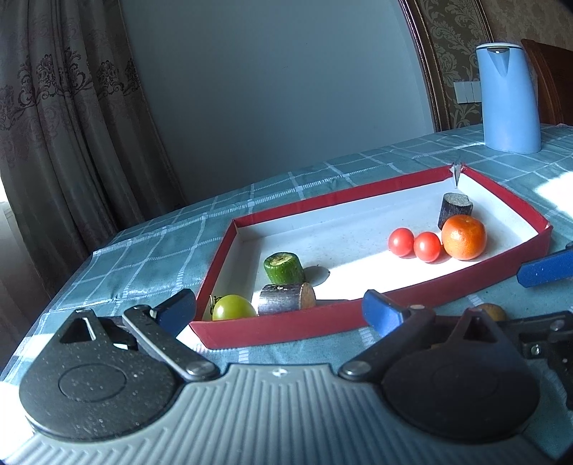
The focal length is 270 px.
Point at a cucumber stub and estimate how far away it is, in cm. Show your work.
Position in the image: (283, 268)
Endpoints: (264, 270), (302, 267)
Size in the image = sqrt((302 - 264)^2 + (270 - 267)^2) = 38 px
Actual size: about 3.4 cm
Depth = focal length * actual size / size in the image = 270 * 3.4 / 38 = 24.2 cm
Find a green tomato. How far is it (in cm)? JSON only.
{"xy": [233, 307], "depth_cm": 18.9}
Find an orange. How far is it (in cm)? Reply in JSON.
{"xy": [463, 236], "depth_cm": 18.4}
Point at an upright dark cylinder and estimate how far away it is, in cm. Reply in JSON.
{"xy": [454, 210], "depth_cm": 22.2}
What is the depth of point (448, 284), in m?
0.153
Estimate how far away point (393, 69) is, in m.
0.886
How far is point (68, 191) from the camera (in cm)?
65.9
